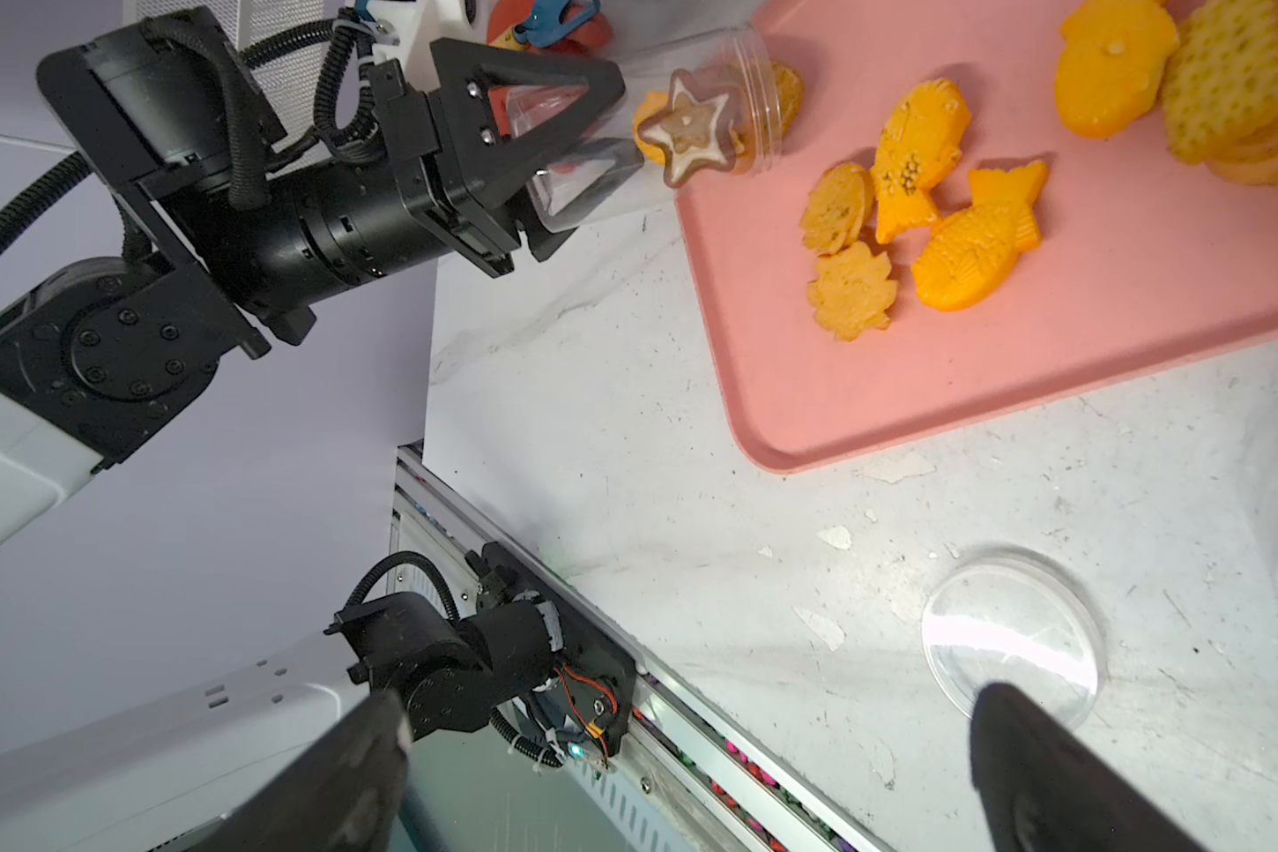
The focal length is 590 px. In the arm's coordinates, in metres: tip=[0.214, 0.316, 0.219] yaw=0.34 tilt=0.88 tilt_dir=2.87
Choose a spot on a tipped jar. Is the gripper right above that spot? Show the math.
Tipped jar: at (717, 105)
Spot straight below the gripper: (1044, 517)
Gap right in the picture ≈ -0.114 m
Gap up in the picture ≈ 0.166 m
Picture right, in the arm's axes = (cos(yaw), sin(yaw)) = (cos(0.34), sin(0.34)) = (0.943, 0.333)
Picture up, in the arm's axes = (-sin(yaw), cos(yaw)) = (-0.333, 0.943)
Move = gap right × picture right + gap up × picture up = -0.114 × (0.943, 0.333) + 0.166 × (-0.333, 0.943) = (-0.163, 0.119) m
New position = tip + move = (0.214, 0.316) + (-0.163, 0.119) = (0.051, 0.435) m
Distance to move = √((-0.163)² + 0.119²) = 0.202 m
Lined up (within 0.02 m)? 0.202 ≥ 0.02, so no
